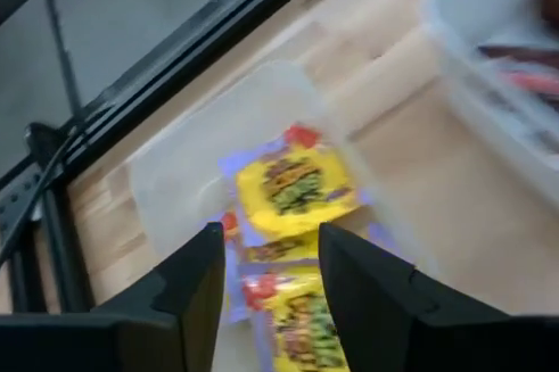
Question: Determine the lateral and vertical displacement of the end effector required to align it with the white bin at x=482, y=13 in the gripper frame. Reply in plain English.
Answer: Pointing the fingers straight at the white bin at x=482, y=13 calls for a shift of 12.2cm right and 7.0cm up.

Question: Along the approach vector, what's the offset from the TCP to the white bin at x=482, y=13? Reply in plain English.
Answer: The gripper's remaining advance to be level with the white bin at x=482, y=13 is 12.1cm.

